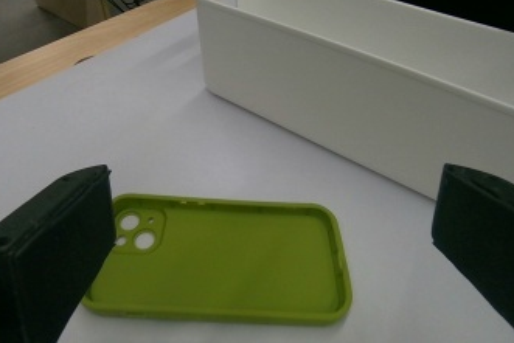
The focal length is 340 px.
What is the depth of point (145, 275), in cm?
20.0
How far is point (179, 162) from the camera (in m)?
0.265
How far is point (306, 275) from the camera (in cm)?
20.3
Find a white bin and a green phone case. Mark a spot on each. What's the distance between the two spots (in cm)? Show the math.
White bin: pixel (415, 89), depth ≈ 19.9 cm
Green phone case: pixel (224, 261), depth ≈ 20.8 cm
Offset across the image ≈ 15.4 cm
Depth offset = 20.8 - 19.9 = 0.9 cm
Straight-line distance = sqrt(offset across the image^2 + depth offset^2) = sqrt(15.4^2 + 0.9^2) = 15.4 cm
